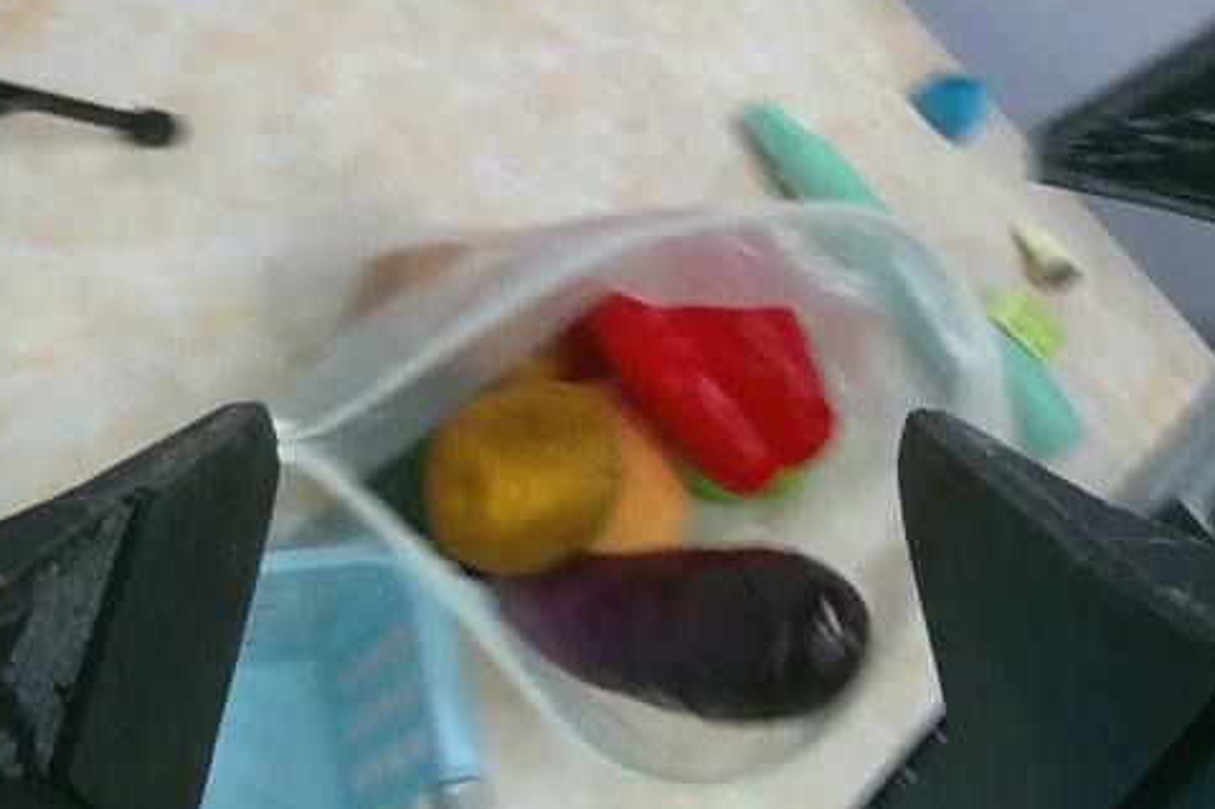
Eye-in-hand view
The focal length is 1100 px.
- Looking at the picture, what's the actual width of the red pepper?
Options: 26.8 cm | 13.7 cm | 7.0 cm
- 7.0 cm
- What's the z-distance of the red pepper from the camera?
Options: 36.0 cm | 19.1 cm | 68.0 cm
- 36.0 cm
